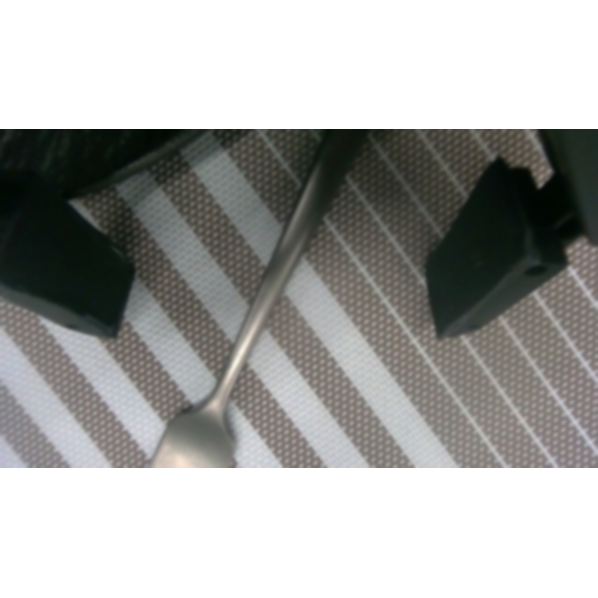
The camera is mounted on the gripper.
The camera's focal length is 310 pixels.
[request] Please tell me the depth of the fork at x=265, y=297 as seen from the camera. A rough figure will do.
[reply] about 9 centimeters
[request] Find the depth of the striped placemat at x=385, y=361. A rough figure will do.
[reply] about 10 centimeters
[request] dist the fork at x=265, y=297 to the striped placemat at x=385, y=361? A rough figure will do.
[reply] about 4 centimeters
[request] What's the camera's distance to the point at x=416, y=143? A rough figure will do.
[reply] about 9 centimeters
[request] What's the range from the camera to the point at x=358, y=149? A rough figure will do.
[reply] about 8 centimeters
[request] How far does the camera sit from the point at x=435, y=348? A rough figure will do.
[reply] about 10 centimeters
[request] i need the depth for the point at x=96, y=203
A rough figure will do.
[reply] about 9 centimeters
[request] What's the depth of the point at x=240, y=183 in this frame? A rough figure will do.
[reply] about 9 centimeters
